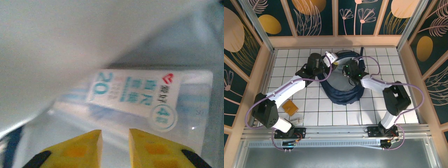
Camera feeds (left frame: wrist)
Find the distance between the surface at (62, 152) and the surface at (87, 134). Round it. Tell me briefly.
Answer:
Around 0.02 m.
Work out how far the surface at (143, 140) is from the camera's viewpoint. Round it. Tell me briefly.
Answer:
About 0.07 m from the camera.
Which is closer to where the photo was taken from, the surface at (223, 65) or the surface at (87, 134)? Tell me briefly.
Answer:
The surface at (87, 134) is in front.
